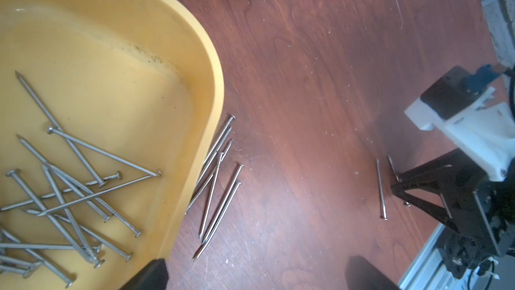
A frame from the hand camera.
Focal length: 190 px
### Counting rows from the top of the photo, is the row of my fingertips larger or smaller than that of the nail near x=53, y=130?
larger

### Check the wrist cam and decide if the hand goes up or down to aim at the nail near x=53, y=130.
up

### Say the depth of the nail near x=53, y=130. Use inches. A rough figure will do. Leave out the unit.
5

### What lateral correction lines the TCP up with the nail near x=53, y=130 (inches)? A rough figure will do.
left 6

